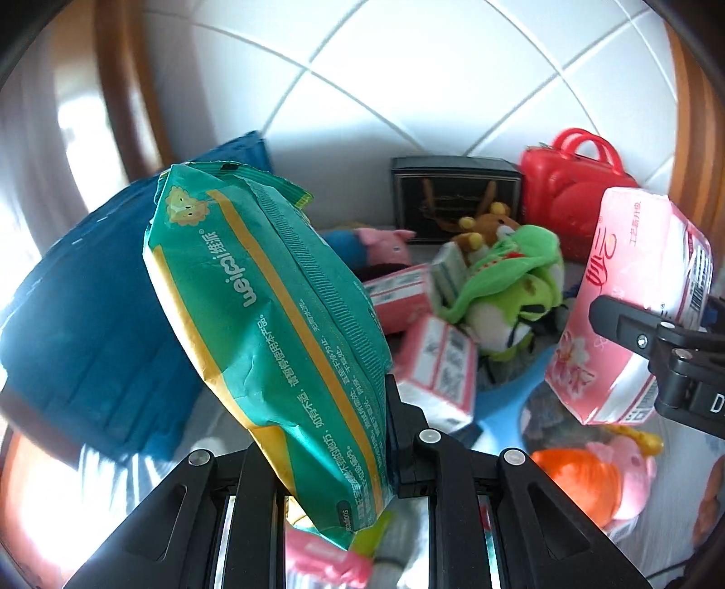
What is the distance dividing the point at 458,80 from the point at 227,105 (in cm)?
56.7

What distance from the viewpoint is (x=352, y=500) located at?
67mm

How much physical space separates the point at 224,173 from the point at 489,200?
547mm

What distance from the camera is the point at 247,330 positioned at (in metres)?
0.062

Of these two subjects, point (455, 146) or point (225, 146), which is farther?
point (455, 146)

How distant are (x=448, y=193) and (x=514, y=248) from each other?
9.51 inches

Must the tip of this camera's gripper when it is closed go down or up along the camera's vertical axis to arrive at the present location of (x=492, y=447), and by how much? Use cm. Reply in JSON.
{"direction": "down", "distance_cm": 10.7}

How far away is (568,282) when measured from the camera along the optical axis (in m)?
0.453

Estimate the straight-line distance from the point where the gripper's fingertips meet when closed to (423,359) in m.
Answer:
0.155

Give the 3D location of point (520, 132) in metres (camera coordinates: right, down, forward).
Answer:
(0.388, -0.422, 0.480)

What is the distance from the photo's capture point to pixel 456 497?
5.2 cm

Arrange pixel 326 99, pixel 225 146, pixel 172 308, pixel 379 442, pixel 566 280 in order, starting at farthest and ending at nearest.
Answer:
pixel 326 99 > pixel 566 280 > pixel 225 146 > pixel 379 442 > pixel 172 308

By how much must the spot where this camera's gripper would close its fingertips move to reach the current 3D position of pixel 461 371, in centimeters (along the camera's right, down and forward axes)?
(11.1, 3.1, 14.8)

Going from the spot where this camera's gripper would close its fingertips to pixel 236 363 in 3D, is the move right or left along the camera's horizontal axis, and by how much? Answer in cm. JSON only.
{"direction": "left", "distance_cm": 2.7}

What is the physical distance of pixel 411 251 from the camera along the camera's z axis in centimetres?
58.8

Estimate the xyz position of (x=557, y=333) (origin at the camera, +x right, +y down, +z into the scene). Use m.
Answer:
(0.317, 0.037, 0.358)

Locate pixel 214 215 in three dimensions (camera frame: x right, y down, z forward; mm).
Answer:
(-41, -27, 69)

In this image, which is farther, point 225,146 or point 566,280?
point 566,280

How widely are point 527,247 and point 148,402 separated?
0.512 metres

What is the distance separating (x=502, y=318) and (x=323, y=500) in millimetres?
287

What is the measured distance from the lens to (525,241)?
1.092 ft

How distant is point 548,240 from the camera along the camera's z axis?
31.3cm

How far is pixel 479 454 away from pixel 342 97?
68.8cm

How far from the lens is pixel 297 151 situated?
61.1 cm

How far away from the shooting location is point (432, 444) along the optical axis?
74 millimetres

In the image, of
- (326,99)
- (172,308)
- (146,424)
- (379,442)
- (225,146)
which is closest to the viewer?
(172,308)
